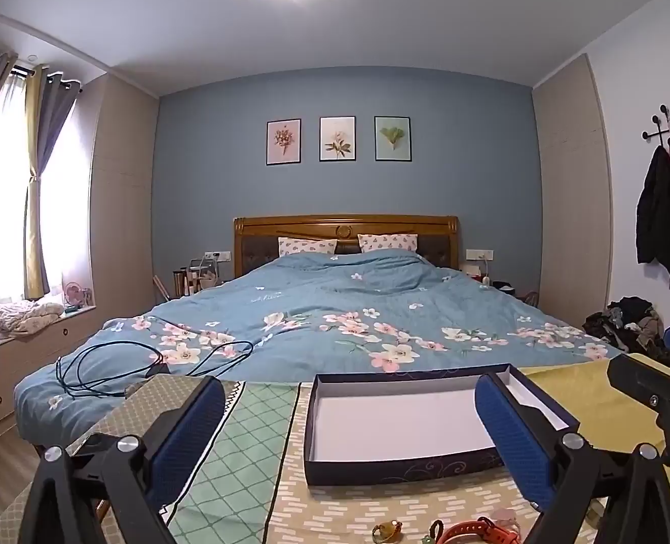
> Kindly provide the distance between point (349, 499) and point (526, 208). Answer in metres.
2.84m
> What's the camera-distance offset of point (405, 204) beyond point (349, 499) in metres?
2.23m
> Say how far point (283, 296) is from point (442, 107). Answer in metres.
2.18m
> 5m — is point (526, 208) closer than that to the camera?
Yep
> Can you see whether point (532, 280) or point (283, 296) is farther from the camera?
Point (532, 280)
